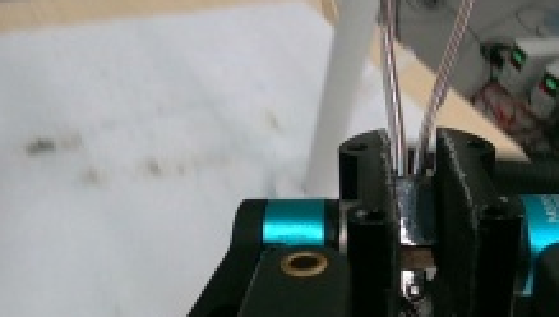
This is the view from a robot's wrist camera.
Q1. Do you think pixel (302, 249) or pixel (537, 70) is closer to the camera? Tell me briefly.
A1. Of pixel (302, 249) and pixel (537, 70), the lower depth value goes to pixel (302, 249).

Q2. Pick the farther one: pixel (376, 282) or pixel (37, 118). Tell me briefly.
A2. Of the two, pixel (376, 282) and pixel (37, 118), the farther is pixel (37, 118).

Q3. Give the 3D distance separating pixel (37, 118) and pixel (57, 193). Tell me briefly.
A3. The vector from pixel (37, 118) to pixel (57, 193) has a length of 7.4 cm.

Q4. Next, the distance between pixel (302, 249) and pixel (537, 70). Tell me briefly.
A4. The direct distance between pixel (302, 249) and pixel (537, 70) works out to 177.6 cm.

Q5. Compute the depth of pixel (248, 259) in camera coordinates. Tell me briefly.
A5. The distance from the camera to pixel (248, 259) is 8.5 cm.

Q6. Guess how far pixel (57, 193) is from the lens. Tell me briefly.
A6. From the lens, pixel (57, 193) is about 36.1 cm away.

